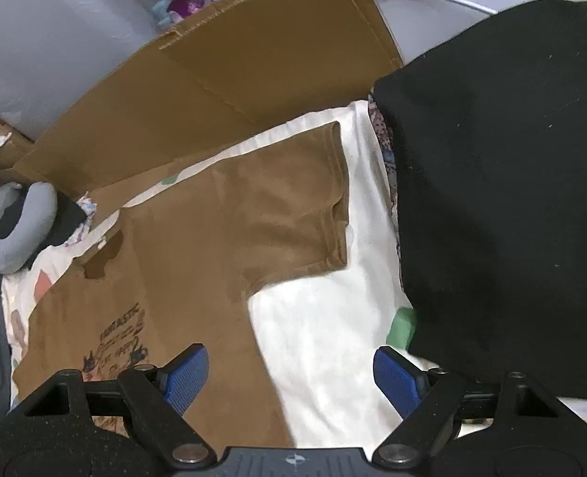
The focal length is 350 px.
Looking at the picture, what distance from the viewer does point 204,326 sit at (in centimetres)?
38.5

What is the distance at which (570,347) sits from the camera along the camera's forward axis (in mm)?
161

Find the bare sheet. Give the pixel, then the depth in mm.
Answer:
[329,326], 311 mm

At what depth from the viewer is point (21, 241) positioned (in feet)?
2.130

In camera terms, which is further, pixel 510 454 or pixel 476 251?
pixel 476 251

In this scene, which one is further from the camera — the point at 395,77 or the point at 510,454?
the point at 395,77

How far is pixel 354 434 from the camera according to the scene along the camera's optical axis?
0.255m

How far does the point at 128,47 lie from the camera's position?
48.3cm

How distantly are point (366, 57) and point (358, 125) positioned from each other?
3.20 inches

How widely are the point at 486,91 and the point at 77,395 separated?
0.918 feet

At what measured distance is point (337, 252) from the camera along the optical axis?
32.9 cm

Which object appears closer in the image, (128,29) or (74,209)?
(128,29)

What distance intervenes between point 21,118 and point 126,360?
0.642 metres

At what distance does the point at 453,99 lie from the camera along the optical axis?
219 millimetres

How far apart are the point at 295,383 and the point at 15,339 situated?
82.9 centimetres

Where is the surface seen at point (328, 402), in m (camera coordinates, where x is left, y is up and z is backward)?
(-0.030, -0.140, -0.279)

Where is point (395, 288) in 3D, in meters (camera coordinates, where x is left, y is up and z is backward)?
(-0.088, -0.042, -0.292)

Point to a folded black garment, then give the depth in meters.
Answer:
(528,194), 0.181 meters

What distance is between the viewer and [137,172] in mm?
705
